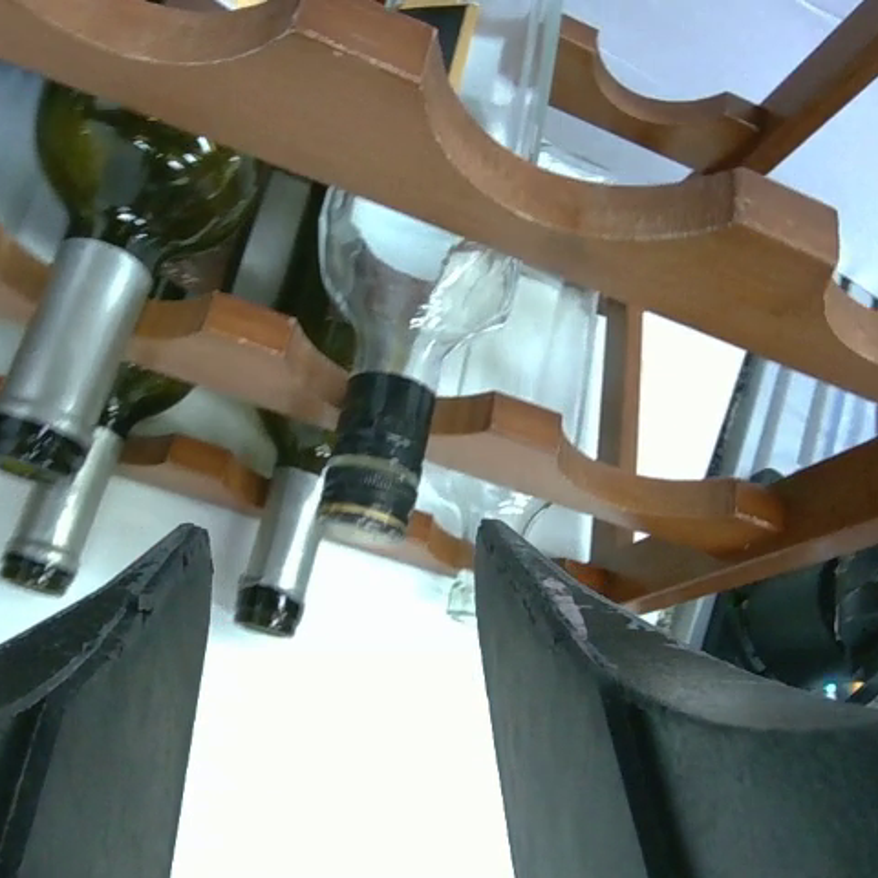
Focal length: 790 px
[INFO] fingers to the wine rack at (304, 81) forward along the gripper's axis: 0.07 m
[INFO] range to the bottle at (160, 191) from gripper tips: 0.14 m
